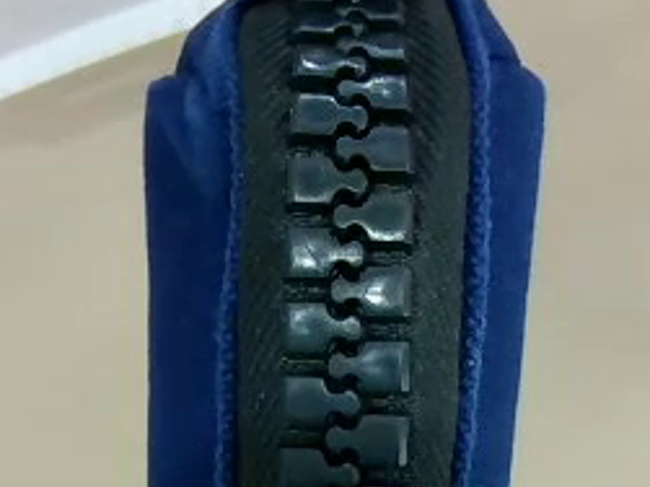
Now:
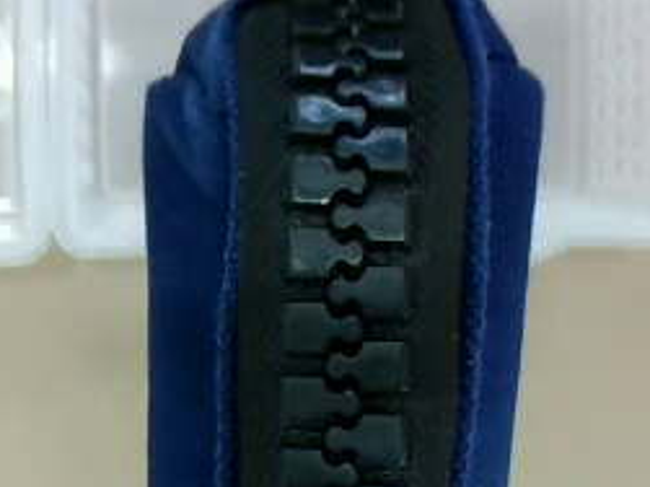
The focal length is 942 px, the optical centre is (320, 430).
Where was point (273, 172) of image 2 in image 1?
on the gripper
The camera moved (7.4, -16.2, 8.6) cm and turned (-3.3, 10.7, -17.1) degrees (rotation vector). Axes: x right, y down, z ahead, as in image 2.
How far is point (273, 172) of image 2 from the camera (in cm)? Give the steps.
Same point in image 1: it moves with the camera, so can't triangulate
Depth by eye ≈ 8.7 cm
